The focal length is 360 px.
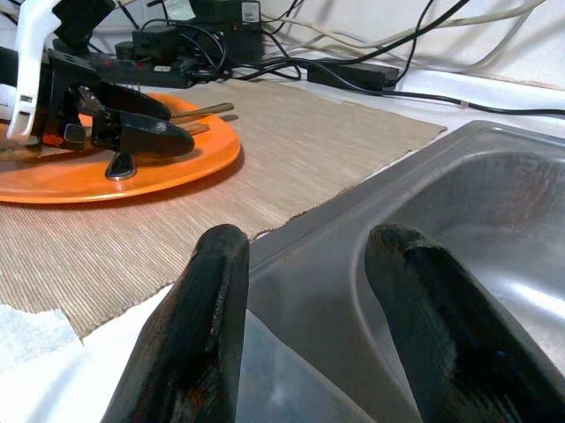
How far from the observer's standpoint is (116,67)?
540mm

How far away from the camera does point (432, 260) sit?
0.247 ft

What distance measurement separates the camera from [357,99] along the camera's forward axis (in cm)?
51.1

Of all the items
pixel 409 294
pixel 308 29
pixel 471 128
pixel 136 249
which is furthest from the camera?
pixel 308 29

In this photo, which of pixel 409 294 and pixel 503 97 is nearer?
pixel 409 294

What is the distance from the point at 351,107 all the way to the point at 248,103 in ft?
0.449

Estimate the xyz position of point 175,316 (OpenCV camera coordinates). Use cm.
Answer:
(-2.0, 2.1, 6.4)

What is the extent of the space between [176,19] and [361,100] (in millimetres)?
390

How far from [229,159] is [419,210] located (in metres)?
0.169

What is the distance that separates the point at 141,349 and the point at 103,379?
3.51 inches

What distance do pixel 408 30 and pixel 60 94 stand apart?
1.558 ft

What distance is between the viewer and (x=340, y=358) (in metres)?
0.143

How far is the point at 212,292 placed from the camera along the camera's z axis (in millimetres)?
68

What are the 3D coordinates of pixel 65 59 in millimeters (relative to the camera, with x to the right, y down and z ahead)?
(-147, -97, 232)

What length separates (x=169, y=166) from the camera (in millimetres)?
274

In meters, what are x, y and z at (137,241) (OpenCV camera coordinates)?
(-0.085, 0.021, 0.200)

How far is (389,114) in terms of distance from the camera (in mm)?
448

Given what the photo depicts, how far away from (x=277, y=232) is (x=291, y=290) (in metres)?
0.049

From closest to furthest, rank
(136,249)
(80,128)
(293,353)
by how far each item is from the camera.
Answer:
1. (293,353)
2. (136,249)
3. (80,128)

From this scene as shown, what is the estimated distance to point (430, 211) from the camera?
1.062ft

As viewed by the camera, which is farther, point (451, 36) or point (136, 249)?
point (451, 36)

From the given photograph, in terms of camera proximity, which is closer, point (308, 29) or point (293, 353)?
point (293, 353)

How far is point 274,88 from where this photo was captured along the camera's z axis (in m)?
0.537
